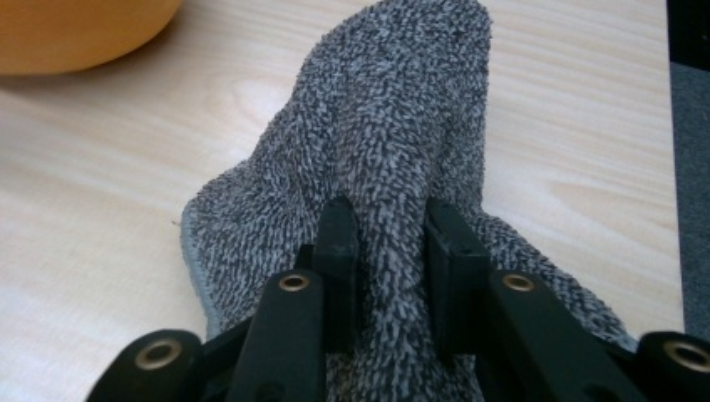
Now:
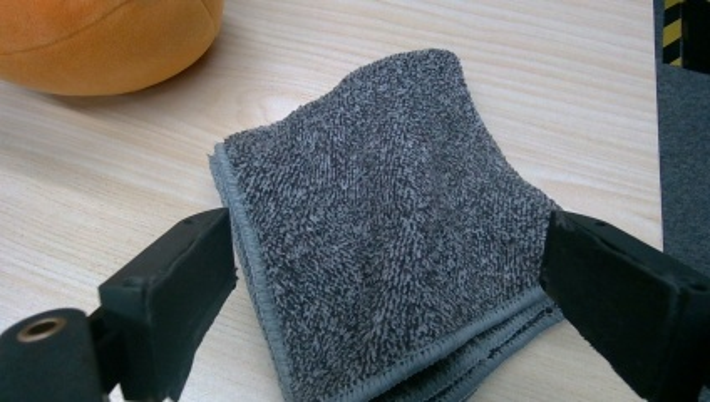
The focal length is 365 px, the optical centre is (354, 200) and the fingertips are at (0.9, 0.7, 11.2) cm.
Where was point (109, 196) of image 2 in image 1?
[48, 196]
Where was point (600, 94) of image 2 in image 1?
[610, 86]
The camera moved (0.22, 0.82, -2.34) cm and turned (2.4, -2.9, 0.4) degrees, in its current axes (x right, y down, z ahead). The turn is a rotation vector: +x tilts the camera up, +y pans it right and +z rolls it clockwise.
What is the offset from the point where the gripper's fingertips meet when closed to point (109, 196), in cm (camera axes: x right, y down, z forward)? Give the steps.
In image 1: (48, 196)
Lens distortion: small
Without the rotation = (48, 196) rotated by (-2.4, 2.9, -0.4) degrees = (78, 213)
Disparity in x = 78 - 109 = -31 px
Pixels from centre = 78 - 354 = -276 px
Depth = (focal length · move right - pixels from centre · move ahead) / disparity = (365 · 0.22 - (-276) · (-2.34)) / (-31) = (80.3 - 645.84) / (-31) = -565.54 / (-31) = 18.2 cm
Right of the camera = (x - centre x) · depth / focal length = (109 - 354) · 18.2 / 365 = -12.2 cm
Down from the camera = (y - centre y) · depth / focal length = (196 - 200) · 18.2 / 365 = -0.2 cm
Offset = (right, down, depth) - fingertips = (-12.2, -0.2, 18.2) - (0.9, 0.7, 11.2) = (-13.1, -0.9, 7.0) cm
Would the fingertips close on that exact spot? no
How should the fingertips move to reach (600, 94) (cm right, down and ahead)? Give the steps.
In image 1: (610, 86)
Lens distortion: small
Without the rotation = (610, 86) rotated by (-2.4, 2.9, -0.4) degrees = (634, 97)
Disparity in x = 634 - 600 = 34 px
Pixels from centre = 634 - 354 = 280 px
Depth = (focal length · move right - pixels from centre · move ahead) / disparity = (365 · 0.22 - 280 · (-2.34)) / 34 = (80.3 - (-655.2)) / 34 = 735.5 / 34 = 21.6 cm
Right of the camera = (x - centre x) · depth / focal length = (600 - 354) · 21.6 / 365 = 14.6 cm
Down from the camera = (y - centre y) · depth / focal length = (94 - 200) · 21.6 / 365 = -6.3 cm
Offset = (right, down, depth) - fingertips = (14.6, -6.3, 21.6) - (0.9, 0.7, 11.2) = (13.7, -7.0, 10.4) cm
Would the fingertips close on that exact spot? no
